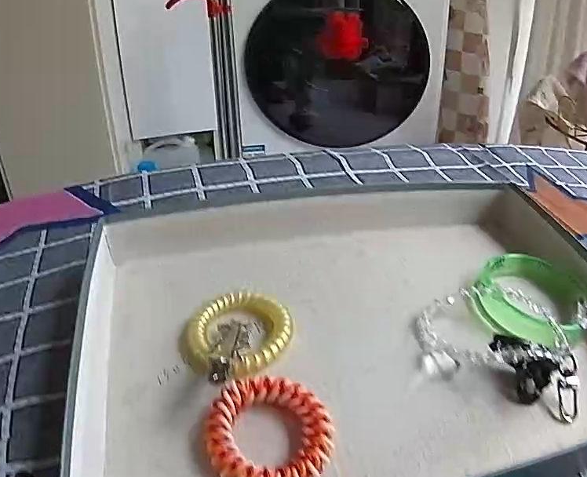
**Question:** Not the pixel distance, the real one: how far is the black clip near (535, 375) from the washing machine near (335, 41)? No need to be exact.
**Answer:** Roughly 1.14 meters.

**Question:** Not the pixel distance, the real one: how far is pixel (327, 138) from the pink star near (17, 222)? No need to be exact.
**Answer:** Roughly 1.05 meters.

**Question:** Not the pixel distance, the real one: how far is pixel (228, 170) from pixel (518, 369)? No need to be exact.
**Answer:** Roughly 0.29 meters.

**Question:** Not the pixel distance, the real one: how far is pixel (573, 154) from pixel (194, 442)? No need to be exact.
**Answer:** Roughly 0.54 meters.

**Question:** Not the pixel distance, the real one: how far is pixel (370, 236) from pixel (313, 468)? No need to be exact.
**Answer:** Roughly 0.19 meters.

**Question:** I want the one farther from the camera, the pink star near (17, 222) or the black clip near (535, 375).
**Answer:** The pink star.

